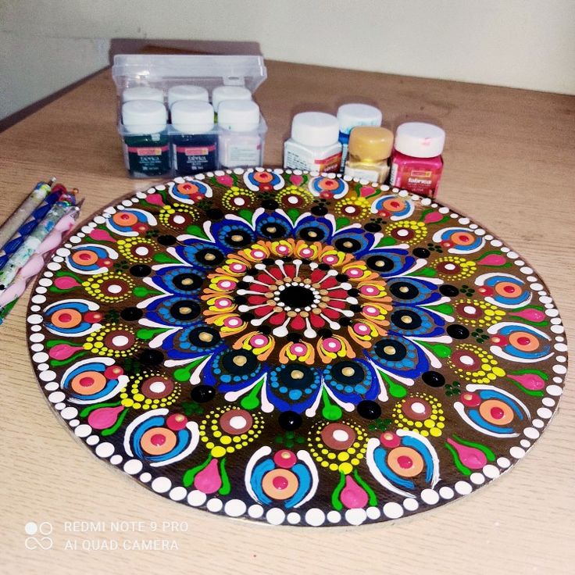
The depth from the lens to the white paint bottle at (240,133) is 658 millimeters.
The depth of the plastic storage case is 699 millimeters.
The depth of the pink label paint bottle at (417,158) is 640 millimeters.
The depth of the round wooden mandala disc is 532 millimeters.
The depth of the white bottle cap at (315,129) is 636 millimeters.
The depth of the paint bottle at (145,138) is 649 millimeters.
